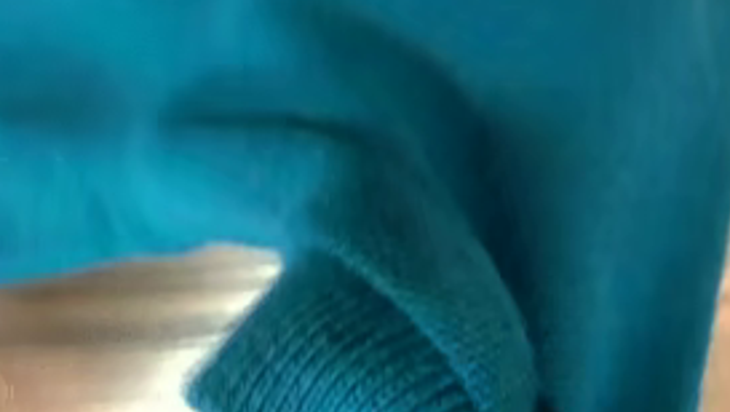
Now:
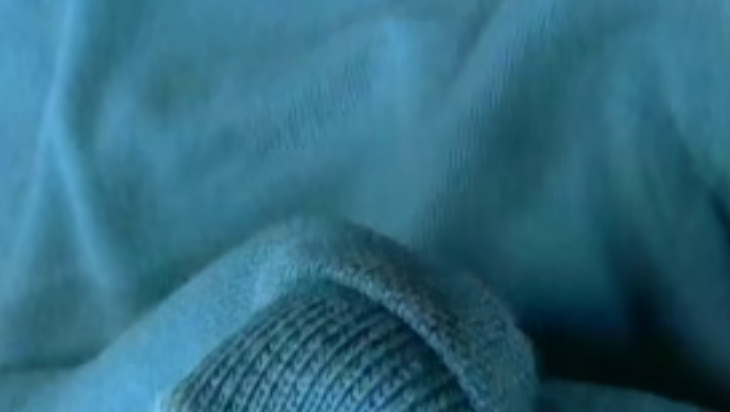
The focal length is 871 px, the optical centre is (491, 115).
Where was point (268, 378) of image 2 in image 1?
moved
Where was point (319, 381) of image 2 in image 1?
moved
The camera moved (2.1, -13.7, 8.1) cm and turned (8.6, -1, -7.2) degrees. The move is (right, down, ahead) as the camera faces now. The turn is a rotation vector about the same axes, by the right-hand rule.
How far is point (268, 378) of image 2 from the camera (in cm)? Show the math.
In image 1: it moved, so can't triangulate
Estimated depth ≈ 9.5 cm
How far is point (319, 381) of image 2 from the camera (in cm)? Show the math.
In image 1: it moved, so can't triangulate
Estimated depth ≈ 9.2 cm
